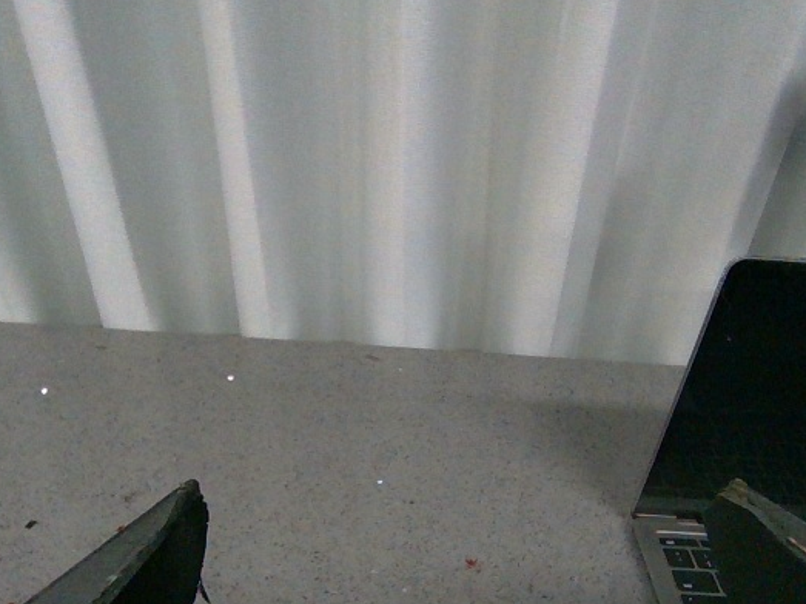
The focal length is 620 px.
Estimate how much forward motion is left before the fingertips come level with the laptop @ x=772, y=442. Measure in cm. About 24.2 centimeters
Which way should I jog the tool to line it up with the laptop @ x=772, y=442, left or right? Right
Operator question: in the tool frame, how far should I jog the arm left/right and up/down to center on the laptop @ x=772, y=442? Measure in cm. Right: 23.2 centimeters, down: 16.6 centimeters
